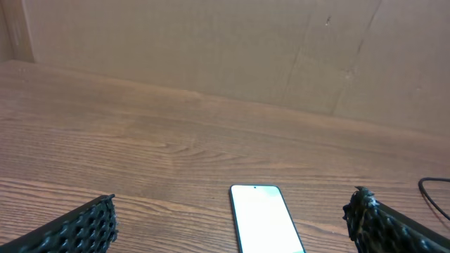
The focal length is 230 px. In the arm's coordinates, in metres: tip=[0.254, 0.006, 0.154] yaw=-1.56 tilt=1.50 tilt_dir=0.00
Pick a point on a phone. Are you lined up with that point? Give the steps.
Phone: at (266, 230)
Going straight down, the gripper lands: below the image
Offset right in the image ~ 0.079 m
Offset up in the image ~ 0.108 m
Image right, in the arm's axes = (cos(yaw), sin(yaw)) = (cos(-1.56), sin(-1.56)) = (0.011, -1.000)
Image up, in the arm's axes = (-sin(yaw), cos(yaw)) = (1.000, 0.011)
Move = offset right * image right + offset up * image up = 0.079 * (0.011, -1.000) + 0.108 * (1.000, 0.011) = (0.109, -0.078) m
Goal = tip + move = (0.254, 0.006) + (0.109, -0.078) = (0.363, -0.072) m
Length of the move = sqrt(0.109**2 + (-0.078)**2) = 0.134 m
Lined up (within 0.02 m)? 0.134 >= 0.02, so no
